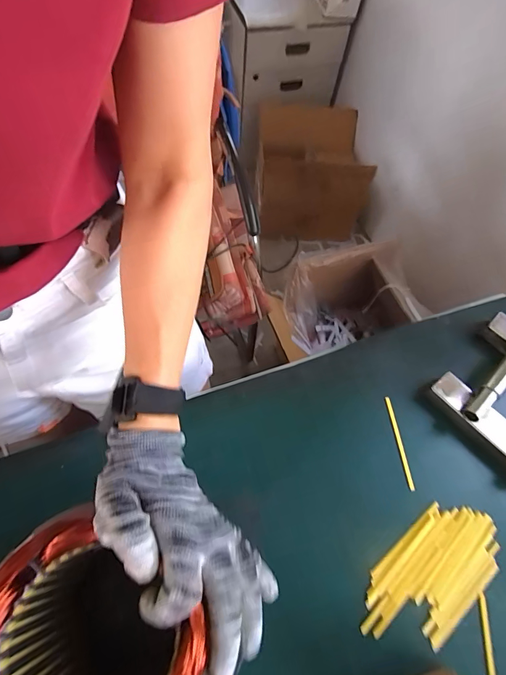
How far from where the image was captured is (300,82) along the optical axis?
4.480 ft

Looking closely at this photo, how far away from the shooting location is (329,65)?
1.32 meters

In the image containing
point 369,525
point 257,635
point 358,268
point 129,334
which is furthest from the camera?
point 358,268

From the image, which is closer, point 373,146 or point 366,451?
point 366,451

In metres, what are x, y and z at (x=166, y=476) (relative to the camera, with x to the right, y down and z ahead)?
(-0.060, 0.096, 0.258)

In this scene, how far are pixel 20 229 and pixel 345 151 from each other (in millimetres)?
1427

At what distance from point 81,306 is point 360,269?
87.5 centimetres

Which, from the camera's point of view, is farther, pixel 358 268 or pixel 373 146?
pixel 373 146

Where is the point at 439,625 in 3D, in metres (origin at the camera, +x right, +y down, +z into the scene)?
(0.183, 0.283, 0.365)

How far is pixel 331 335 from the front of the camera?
1.07 m

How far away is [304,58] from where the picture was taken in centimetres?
131.9

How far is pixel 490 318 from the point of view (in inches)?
20.57

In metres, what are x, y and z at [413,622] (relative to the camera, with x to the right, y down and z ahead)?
(0.157, 0.280, 0.366)

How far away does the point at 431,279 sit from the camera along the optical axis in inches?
50.41

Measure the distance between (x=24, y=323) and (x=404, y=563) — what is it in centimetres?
43.9

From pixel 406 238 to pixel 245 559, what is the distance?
1.29 meters

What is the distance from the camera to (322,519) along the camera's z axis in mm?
415

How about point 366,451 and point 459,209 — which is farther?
point 459,209

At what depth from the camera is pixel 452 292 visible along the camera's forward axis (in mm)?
1231

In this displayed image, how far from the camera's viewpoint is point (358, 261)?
1.05 meters

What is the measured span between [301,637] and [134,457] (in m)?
0.26

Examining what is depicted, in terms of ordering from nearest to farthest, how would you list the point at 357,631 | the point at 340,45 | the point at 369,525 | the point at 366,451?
the point at 357,631 < the point at 369,525 < the point at 366,451 < the point at 340,45

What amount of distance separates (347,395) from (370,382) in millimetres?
35
